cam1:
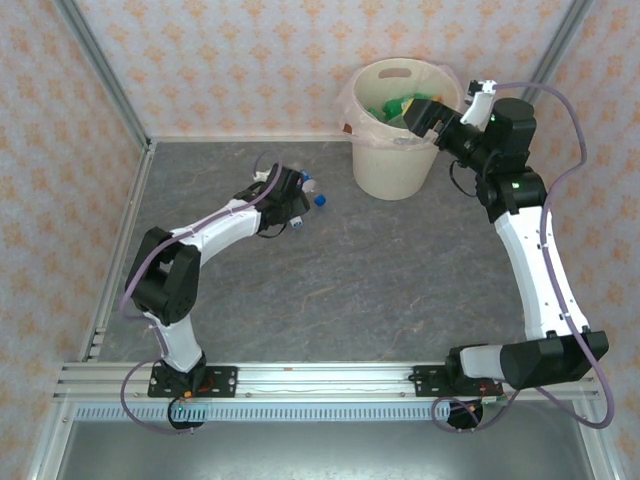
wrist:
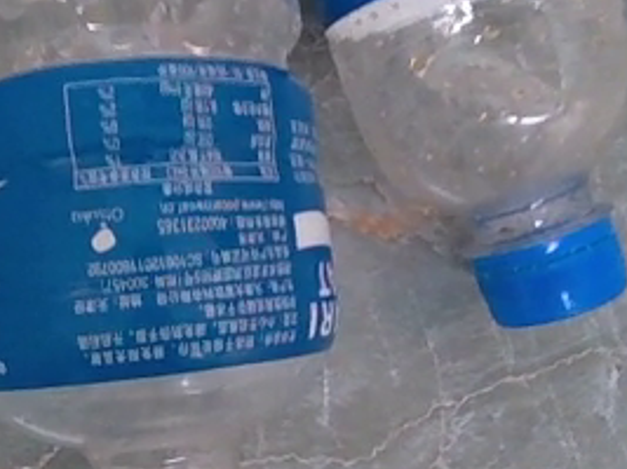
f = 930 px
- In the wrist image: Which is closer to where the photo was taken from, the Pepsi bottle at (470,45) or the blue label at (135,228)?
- The blue label.
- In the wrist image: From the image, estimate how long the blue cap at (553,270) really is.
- Approx. 0.030 m.
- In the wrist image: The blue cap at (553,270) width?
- Approx. 0.018 m.
